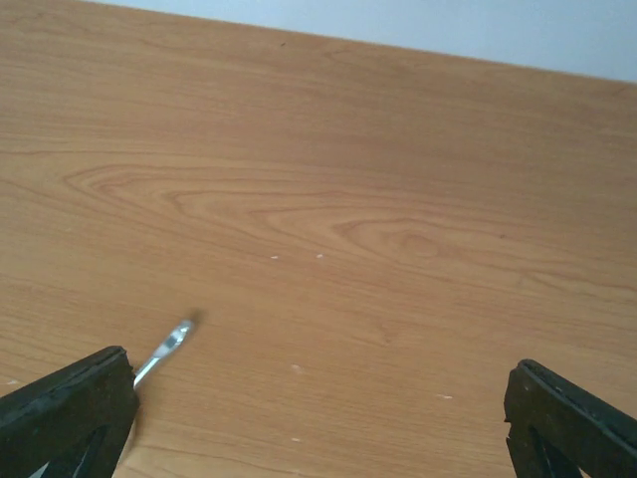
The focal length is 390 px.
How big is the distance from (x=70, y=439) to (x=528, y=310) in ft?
0.962

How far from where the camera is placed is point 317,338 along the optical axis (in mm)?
285

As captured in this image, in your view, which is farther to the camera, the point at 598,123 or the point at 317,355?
the point at 598,123

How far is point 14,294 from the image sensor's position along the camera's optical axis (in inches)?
12.01

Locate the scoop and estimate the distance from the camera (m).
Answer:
(167, 345), 0.283 m

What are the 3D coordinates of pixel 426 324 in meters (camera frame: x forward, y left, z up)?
(0.284, -0.078, -0.063)

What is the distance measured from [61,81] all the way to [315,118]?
0.250 m

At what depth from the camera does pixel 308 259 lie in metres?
0.304

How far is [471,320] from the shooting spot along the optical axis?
284 millimetres

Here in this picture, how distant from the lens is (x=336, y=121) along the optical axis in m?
0.343

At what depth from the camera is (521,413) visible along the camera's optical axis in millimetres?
82

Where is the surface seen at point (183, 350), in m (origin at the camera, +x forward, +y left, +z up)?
(0.286, 0.100, -0.082)

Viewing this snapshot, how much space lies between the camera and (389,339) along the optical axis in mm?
282

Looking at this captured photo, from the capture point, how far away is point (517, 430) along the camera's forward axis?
8.4cm

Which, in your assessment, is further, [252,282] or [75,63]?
[75,63]

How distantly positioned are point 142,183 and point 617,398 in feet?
1.289

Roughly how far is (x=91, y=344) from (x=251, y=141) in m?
0.204
